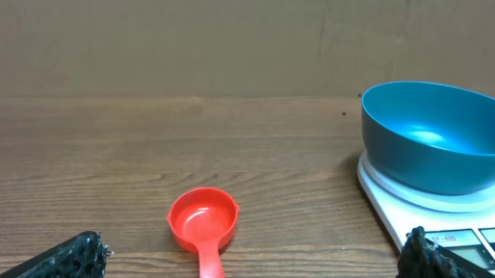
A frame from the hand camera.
| claw tip to the blue bowl located at column 449, row 136 distance (centimetres) | 38.2 |
| claw tip to the red scoop located at column 203, row 227 distance (centimetres) | 22.2 |
| claw tip to the white scale located at column 449, row 214 distance (centimetres) | 28.6 |
